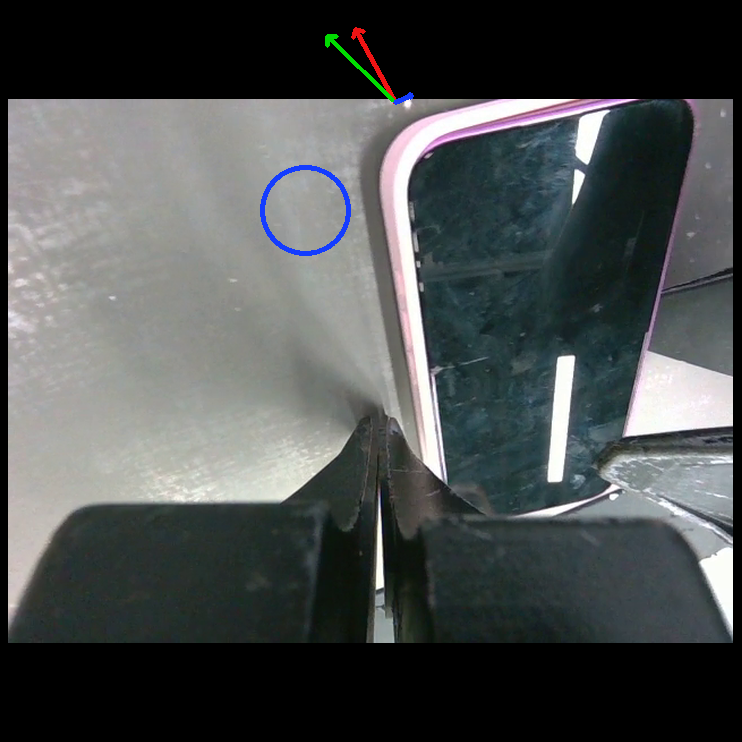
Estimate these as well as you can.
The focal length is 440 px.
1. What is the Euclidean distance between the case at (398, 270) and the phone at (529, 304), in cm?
About 4.3 cm.
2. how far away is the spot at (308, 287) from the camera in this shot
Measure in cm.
11.7 cm from the camera.
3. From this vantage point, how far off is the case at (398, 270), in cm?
Around 12.0 cm.
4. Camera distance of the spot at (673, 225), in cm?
Roughly 13.4 cm from the viewpoint.
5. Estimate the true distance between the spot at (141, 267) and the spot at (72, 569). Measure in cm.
Around 8.7 cm.
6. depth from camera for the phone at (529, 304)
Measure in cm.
Roughly 13.4 cm from the viewpoint.
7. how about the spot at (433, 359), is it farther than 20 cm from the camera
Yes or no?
no
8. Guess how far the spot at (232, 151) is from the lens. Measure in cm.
The spot at (232, 151) sits about 9.5 cm away.
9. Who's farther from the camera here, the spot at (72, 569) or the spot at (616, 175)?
The spot at (616, 175), it's more distant.
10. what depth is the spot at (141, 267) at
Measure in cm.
10.2 cm or so.
